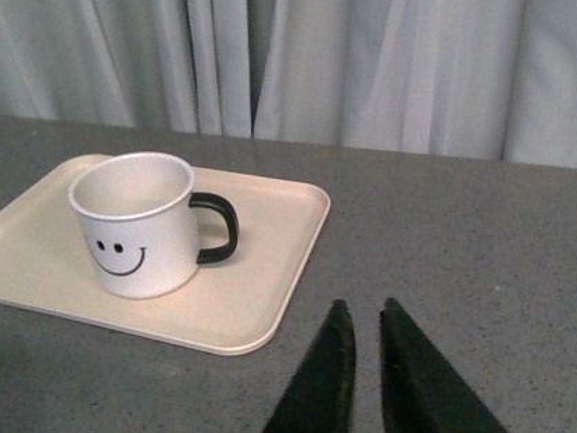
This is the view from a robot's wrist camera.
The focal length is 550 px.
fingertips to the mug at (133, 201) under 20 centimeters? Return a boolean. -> False
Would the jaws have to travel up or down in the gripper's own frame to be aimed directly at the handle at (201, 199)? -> Down
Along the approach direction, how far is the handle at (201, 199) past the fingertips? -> 292 millimeters
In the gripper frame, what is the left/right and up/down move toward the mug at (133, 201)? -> 167 millimeters left, then 171 millimeters down
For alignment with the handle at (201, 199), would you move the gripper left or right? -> Left
